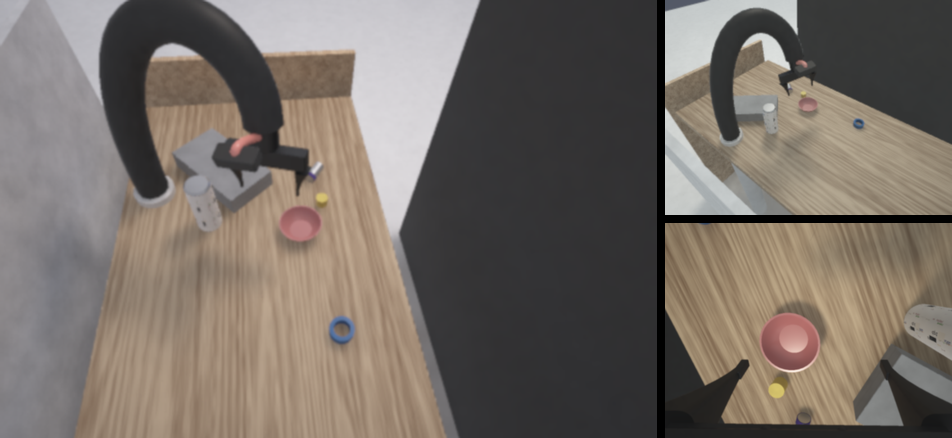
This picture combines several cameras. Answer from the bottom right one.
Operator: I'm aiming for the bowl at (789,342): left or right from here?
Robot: Left
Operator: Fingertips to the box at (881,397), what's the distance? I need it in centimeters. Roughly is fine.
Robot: 16 cm
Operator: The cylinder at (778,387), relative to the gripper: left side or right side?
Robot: Left
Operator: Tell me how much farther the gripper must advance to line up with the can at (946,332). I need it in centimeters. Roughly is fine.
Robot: 4 cm
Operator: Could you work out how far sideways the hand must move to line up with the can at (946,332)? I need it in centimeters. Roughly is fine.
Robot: Right 13 cm
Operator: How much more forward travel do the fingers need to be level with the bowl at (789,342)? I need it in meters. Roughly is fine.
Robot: 0.14 m
